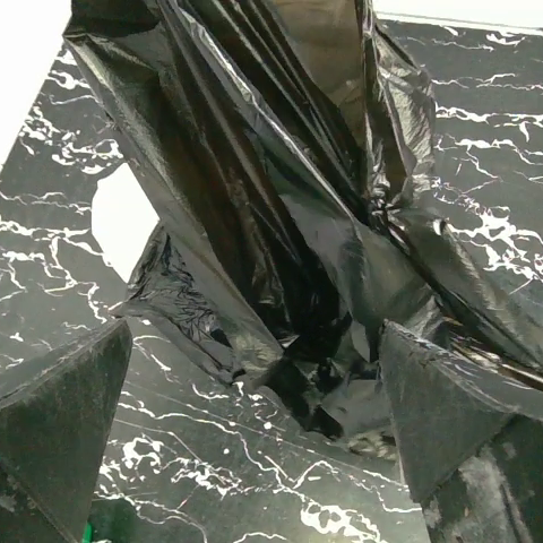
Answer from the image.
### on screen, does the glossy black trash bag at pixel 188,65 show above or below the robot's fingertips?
In the camera image, the glossy black trash bag at pixel 188,65 is above the robot's fingertips.

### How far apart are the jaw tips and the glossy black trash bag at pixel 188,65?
My estimate: 91mm.

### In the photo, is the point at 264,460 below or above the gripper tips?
The point at 264,460 appears below the gripper tips in the photo.

